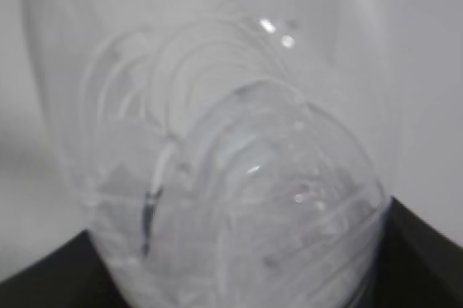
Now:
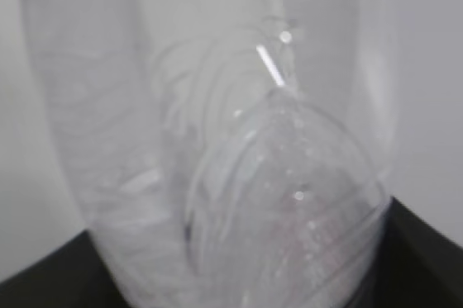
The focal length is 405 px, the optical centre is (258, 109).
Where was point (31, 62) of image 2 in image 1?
[108, 138]
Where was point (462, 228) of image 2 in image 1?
out of view
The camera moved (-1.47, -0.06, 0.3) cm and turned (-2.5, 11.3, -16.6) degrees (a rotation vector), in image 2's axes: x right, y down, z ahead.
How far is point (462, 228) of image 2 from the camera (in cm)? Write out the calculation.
Same point in image 1: out of view, so can't triangulate
Estimated depth ≈ 28.6 cm
